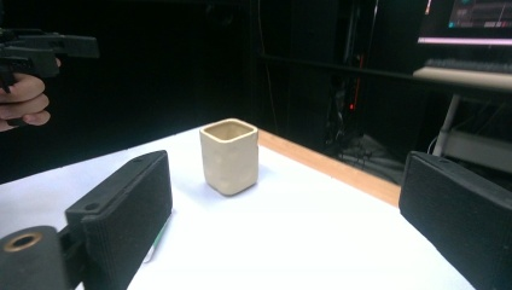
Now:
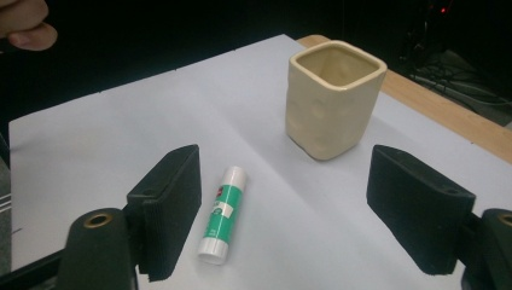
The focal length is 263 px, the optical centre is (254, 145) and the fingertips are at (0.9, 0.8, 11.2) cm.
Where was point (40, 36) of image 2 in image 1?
[41, 117]
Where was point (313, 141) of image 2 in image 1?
[219, 181]
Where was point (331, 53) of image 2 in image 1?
[230, 126]
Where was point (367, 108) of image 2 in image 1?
[252, 156]
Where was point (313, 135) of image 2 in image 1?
[218, 176]
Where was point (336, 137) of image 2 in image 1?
[233, 175]
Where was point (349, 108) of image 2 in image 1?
[235, 153]
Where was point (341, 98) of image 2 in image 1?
[228, 147]
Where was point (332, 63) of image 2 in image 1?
[232, 132]
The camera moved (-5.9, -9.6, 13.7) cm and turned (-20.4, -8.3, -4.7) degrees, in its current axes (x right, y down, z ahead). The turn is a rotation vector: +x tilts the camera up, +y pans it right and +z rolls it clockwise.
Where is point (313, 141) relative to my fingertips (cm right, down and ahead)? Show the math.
In image 1: (219, 181)
Lens distortion: small
Without the rotation = (219, 181) rotated by (20.4, 8.3, 4.7) degrees = (258, 85)
Parallax in y = 85 - 141 = -56 px
Pixels from centre = 85 - 145 = -60 px
Depth = (focal length · move down - pixels from centre · move ahead) / parallax = (263 · (-9.6) - (-60) · 13.7) / (-56) = (-2524.8 - (-822)) / (-56) = -1702.8 / (-56) = 30.4 cm
Right of the camera = (x - centre x) · depth / focal length = (313 - 254) · 30.4 / 263 = 6.8 cm
Down from the camera = (y - centre y) · depth / focal length = (141 - 145) · 30.4 / 263 = -0.5 cm
Offset = (right, down, depth) - fingertips = (6.8, -0.5, 30.4) - (0.9, 0.8, 11.2) = (5.9, -1.3, 19.2) cm
Between the fingers? no
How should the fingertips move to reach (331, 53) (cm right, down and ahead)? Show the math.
In image 1: (230, 126)
Lens distortion: small
Without the rotation = (230, 126) rotated by (20.4, 8.3, 4.7) degrees = (274, 25)
Parallax in x = 274 - 331 = -57 px
Pixels from centre = 274 - 254 = 20 px
Depth = (focal length · move right - pixels from centre · move ahead) / parallax = (263 · (-5.9) - 20 · 13.7) / (-57) = (-1551.7 - 274) / (-57) = -1825.7 / (-57) = 32.0 cm
Right of the camera = (x - centre x) · depth / focal length = (331 - 254) · 32.0 / 263 = 9.4 cm
Down from the camera = (y - centre y) · depth / focal length = (53 - 145) · 32.0 / 263 = -11.2 cm
Offset = (right, down, depth) - fingertips = (9.4, -11.2, 32.0) - (0.9, 0.8, 11.2) = (8.5, -12.0, 20.8) cm
Between the fingers? no
